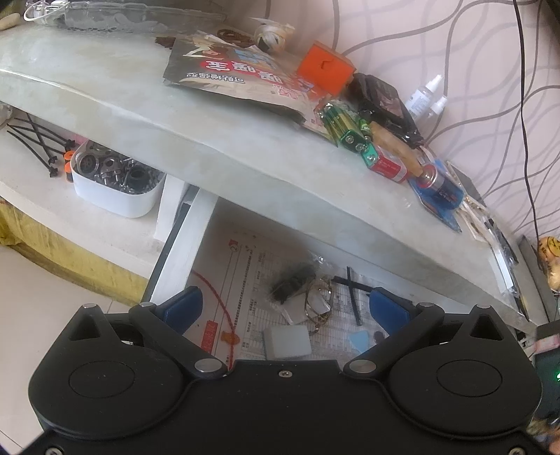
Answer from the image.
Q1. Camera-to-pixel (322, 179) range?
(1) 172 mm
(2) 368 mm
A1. (1)

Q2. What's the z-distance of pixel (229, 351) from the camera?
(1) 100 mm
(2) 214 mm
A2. (2)

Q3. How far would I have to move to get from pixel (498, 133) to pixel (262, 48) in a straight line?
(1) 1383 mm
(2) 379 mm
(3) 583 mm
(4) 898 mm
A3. (3)

